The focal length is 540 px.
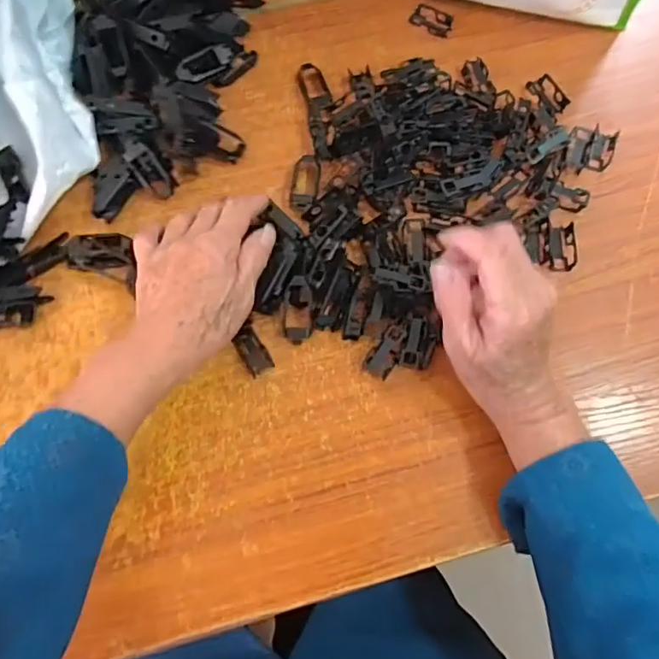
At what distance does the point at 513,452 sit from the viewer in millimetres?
366

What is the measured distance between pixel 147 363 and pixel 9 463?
8.6 centimetres

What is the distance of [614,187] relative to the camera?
449 mm

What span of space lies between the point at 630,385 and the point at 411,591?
23.9 cm

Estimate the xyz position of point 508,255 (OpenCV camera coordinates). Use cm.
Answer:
(10.7, -4.4, 32.3)

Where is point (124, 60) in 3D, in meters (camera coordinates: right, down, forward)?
(-0.175, -0.229, 0.445)

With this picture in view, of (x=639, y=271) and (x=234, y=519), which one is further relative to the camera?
(x=639, y=271)

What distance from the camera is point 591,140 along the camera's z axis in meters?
0.463

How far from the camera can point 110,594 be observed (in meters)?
0.362

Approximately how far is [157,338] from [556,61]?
435 millimetres

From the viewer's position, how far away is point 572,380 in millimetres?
414

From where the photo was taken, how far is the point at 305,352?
41.4 centimetres

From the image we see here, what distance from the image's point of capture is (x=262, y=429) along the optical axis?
1.297 ft

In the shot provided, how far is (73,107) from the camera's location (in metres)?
0.422

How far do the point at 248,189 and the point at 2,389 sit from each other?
0.802 feet

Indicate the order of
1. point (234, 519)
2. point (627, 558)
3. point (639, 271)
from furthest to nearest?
point (639, 271), point (234, 519), point (627, 558)

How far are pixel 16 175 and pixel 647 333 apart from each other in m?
0.510

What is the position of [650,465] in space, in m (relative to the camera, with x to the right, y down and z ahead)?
(0.228, 0.096, 0.396)

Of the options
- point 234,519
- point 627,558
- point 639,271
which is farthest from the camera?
point 639,271

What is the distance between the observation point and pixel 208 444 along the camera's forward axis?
39.2 centimetres

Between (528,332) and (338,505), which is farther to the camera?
(338,505)

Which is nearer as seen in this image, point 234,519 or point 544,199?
point 234,519

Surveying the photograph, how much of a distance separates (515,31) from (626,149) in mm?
154
